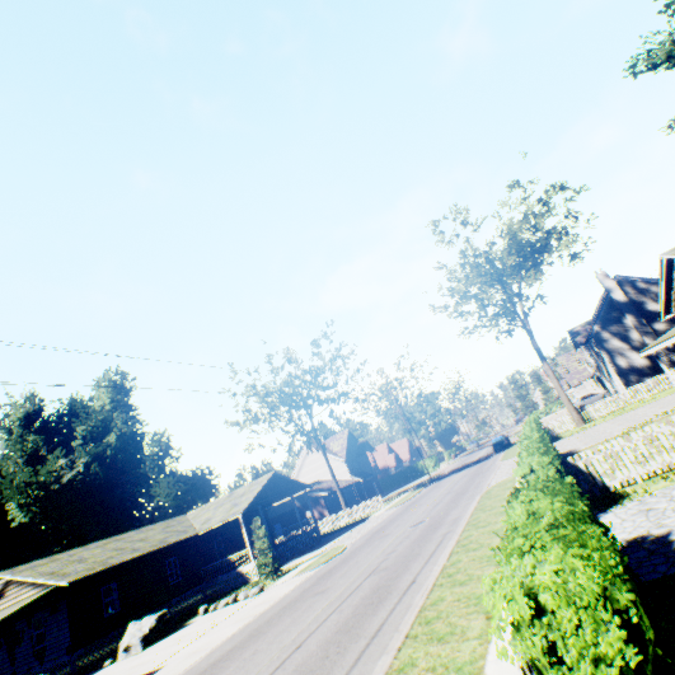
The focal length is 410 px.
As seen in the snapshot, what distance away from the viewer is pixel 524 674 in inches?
141

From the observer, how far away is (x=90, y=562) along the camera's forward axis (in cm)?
2642

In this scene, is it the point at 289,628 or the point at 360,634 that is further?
the point at 289,628

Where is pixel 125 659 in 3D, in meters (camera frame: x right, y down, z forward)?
(-10.69, 16.04, 21.54)

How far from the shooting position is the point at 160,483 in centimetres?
7010

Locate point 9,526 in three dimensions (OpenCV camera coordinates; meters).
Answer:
(-34.16, 19.45, 43.52)

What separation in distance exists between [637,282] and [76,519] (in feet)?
220

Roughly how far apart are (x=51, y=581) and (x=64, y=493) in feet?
64.9

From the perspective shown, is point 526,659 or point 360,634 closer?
point 526,659

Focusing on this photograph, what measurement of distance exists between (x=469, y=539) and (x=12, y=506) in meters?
46.4

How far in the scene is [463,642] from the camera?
737cm

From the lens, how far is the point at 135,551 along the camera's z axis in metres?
28.2

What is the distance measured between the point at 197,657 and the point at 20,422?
4387 centimetres

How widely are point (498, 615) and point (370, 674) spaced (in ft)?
18.7

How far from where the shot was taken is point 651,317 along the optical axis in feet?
134

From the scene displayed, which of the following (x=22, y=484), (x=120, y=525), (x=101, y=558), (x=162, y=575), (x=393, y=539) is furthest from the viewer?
(x=120, y=525)

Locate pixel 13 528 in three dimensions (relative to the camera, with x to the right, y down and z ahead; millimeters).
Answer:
(-33663, 19525, 43402)

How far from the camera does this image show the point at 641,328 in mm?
40486

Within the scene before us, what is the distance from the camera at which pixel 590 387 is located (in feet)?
214

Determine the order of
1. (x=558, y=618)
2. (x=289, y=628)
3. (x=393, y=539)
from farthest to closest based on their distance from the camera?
1. (x=393, y=539)
2. (x=289, y=628)
3. (x=558, y=618)

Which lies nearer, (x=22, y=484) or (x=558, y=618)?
(x=558, y=618)

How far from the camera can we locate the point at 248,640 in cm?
1435

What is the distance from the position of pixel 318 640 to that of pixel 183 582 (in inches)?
951
